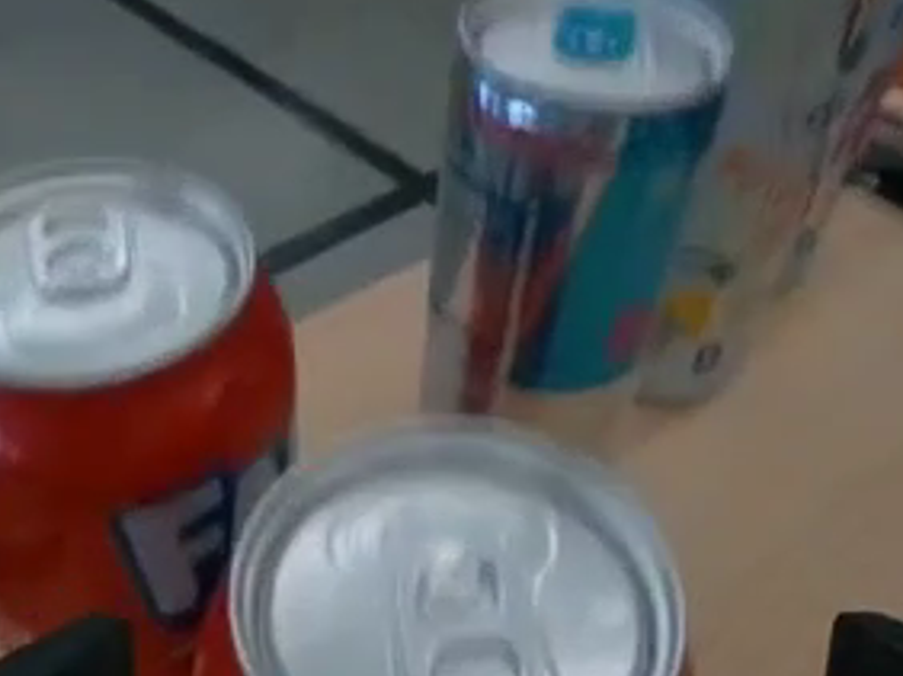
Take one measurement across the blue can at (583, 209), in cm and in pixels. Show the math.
Actual span ≈ 4.9 cm
Edge pixels: (444, 180), (679, 229)
Span in pixels = sqrt((679 - 444)^2 + (229 - 180)^2) = 240 px
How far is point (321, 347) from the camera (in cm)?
33.0
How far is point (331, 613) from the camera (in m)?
0.125
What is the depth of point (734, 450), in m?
0.310
